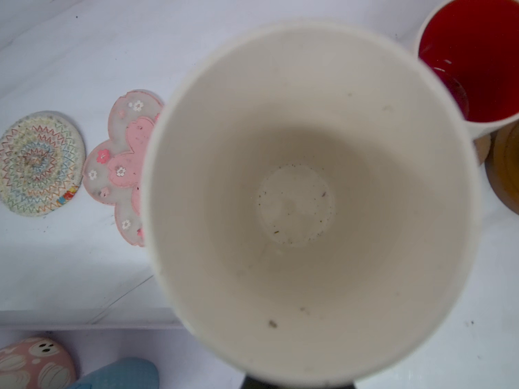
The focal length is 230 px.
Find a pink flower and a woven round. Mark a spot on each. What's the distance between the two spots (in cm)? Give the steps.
Pink flower: pixel (104, 154), depth ~ 24.9 cm
Woven round: pixel (39, 151), depth ~ 25.3 cm
Difference across the image ~ 7.4 cm
Depth difference = 25.3 - 24.9 = 0.4 cm
Total distance = sqrt(difference across the image**2 + depth difference**2) = sqrt(7.4**2 + 0.4**2) = 7.4 cm
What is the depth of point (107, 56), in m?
0.259
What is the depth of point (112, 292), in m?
0.239
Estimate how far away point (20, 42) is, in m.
0.269
